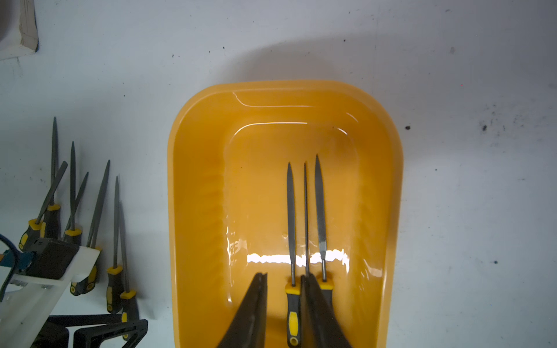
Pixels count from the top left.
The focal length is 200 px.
**Question:** What horizontal-and-vertical displacement aligns the gripper with the shallow yellow plastic storage box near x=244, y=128? (in cm) No need to be exact.
**Answer:** Left 4 cm, then up 4 cm

**Question:** if the hand moves 30 cm straight ahead, does it still fall short of the shallow yellow plastic storage box
True or false?
**Answer:** False

**Question:** What distance along the pointing axis separates the jaws from the thin steel blade near x=320, y=196? (in cm) No need to be exact.
**Answer:** 10 cm

**Question:** How far left/right must the TCP travel to sit in line with the thin steel blade near x=320, y=196? (in cm) No need to be exact.
**Answer:** Right 4 cm

